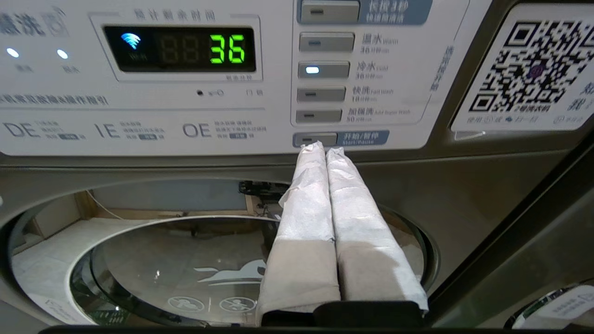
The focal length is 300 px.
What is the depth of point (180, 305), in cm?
45.0
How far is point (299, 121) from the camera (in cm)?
18.8
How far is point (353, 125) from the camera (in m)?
0.195
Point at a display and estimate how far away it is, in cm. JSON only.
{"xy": [151, 49], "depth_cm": 14.5}
